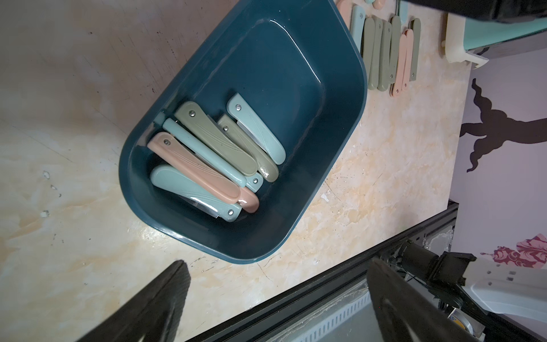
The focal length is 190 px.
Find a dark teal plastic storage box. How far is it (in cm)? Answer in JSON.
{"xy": [280, 54], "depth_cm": 22.9}
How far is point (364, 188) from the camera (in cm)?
36.5
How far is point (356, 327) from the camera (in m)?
0.423
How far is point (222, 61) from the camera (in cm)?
19.9
